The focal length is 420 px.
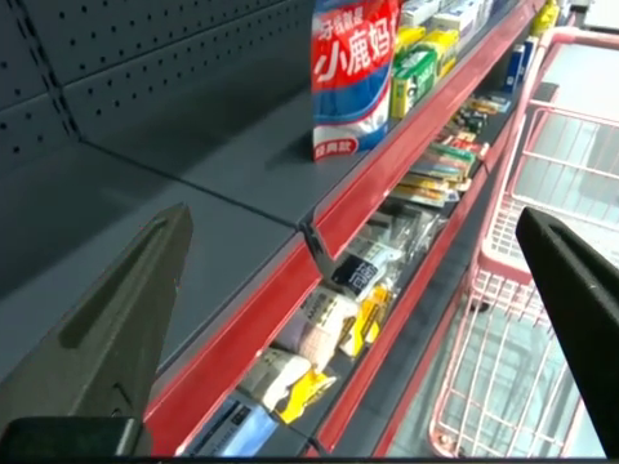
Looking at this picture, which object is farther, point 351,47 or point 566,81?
point 566,81

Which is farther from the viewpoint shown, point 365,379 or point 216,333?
point 365,379

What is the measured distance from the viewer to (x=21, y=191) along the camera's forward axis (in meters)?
0.418

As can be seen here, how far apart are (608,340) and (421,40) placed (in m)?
0.540

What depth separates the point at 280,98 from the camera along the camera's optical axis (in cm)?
53.3

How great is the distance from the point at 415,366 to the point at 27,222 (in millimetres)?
1013

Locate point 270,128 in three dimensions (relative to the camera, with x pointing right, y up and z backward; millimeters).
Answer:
(-43, 113, -470)

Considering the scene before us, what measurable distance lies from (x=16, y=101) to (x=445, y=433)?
1.083m

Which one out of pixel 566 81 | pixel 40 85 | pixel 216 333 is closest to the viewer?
pixel 216 333

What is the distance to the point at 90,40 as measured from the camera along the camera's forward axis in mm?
470

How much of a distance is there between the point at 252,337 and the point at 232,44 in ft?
1.622

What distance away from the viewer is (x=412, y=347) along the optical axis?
1196 mm

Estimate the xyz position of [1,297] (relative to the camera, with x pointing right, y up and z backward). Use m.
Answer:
(-0.224, -0.048, -0.316)

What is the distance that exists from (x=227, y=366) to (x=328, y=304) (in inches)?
17.21

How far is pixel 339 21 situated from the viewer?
12.61 inches

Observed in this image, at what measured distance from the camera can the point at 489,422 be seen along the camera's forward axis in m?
1.121

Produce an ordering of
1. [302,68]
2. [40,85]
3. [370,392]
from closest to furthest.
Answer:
1. [40,85]
2. [302,68]
3. [370,392]

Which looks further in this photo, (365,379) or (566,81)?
(566,81)

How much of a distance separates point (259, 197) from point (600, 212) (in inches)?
74.59

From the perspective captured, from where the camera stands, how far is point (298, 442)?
63.1 cm

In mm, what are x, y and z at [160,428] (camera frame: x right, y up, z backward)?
(-87, -116, -250)

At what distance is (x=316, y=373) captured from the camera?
68.6cm

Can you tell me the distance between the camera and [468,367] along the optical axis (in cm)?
125.7
